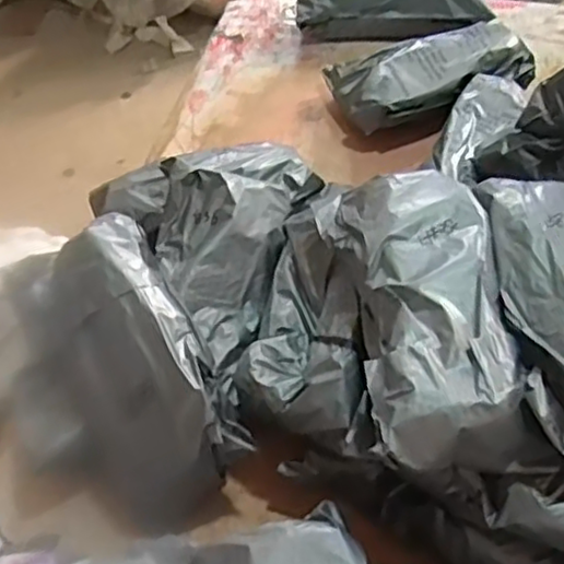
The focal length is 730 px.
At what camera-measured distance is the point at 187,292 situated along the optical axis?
73.7 cm

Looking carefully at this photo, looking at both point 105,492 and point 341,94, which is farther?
point 341,94

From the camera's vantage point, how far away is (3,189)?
207.1cm

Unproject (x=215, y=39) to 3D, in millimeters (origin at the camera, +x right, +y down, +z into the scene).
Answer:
(-106, -386, 1152)

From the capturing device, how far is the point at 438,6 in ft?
3.524

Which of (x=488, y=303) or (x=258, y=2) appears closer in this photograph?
(x=488, y=303)

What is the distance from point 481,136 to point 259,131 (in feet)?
1.004

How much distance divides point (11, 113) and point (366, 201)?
1.993 m

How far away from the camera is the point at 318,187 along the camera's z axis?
76.9cm

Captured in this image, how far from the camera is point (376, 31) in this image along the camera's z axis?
110.8 cm

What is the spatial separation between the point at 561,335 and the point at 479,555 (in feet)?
0.645

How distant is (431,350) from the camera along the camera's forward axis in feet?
1.729

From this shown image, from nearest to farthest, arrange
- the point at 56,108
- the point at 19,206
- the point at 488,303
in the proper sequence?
the point at 488,303 → the point at 19,206 → the point at 56,108

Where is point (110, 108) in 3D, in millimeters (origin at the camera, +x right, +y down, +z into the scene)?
(-561, -569, 2374)

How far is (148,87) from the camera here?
7.954 ft

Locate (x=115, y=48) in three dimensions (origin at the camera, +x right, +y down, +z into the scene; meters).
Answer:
(-0.577, -0.808, 2.497)

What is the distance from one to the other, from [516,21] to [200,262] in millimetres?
707

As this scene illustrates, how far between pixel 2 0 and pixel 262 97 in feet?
6.525

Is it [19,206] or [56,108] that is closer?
[19,206]

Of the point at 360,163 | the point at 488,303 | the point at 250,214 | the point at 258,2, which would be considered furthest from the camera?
the point at 258,2

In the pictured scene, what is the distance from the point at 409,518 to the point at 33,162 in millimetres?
1864

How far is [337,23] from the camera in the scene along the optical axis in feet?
3.642

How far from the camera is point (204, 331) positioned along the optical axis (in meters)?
0.716
